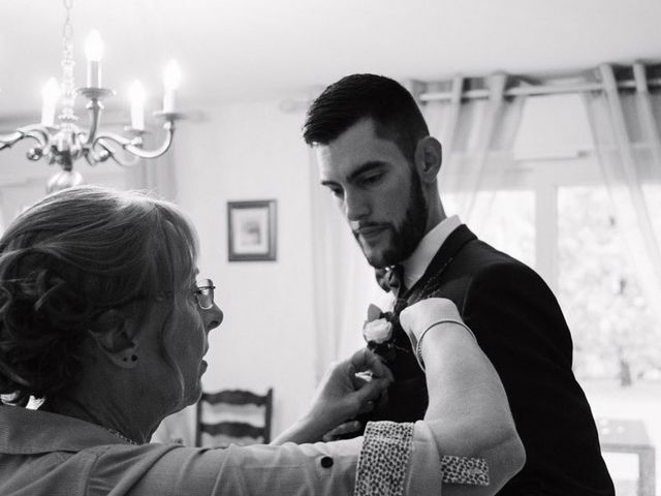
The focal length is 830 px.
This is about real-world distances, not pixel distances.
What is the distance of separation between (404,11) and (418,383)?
287cm

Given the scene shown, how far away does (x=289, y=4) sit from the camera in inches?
151

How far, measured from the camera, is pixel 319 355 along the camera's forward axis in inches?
208

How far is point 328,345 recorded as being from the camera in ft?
17.3

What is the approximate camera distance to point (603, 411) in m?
5.03

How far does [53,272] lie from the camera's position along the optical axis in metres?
0.98

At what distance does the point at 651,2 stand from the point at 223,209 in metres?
3.05

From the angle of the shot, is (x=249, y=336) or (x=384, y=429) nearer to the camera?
(x=384, y=429)

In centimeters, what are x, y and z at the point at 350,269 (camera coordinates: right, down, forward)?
(13, 13, 519)

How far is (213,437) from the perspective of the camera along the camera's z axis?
5512mm

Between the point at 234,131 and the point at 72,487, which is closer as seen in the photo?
the point at 72,487

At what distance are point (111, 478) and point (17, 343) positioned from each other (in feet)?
0.68

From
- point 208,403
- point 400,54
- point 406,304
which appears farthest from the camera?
point 208,403

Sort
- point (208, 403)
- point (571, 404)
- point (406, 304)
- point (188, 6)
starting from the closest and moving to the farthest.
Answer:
1. point (571, 404)
2. point (406, 304)
3. point (188, 6)
4. point (208, 403)

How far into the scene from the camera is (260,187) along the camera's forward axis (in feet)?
18.4

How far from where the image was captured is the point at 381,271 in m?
1.73

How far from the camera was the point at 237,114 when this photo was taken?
5695 millimetres

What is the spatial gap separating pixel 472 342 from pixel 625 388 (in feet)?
14.2

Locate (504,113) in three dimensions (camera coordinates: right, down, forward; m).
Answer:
(1.06, -0.82, 5.04)

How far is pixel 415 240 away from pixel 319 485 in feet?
2.53

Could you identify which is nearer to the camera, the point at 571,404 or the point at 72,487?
the point at 72,487

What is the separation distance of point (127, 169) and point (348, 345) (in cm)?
205

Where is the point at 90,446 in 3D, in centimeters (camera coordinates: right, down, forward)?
(-29, 24, 99)
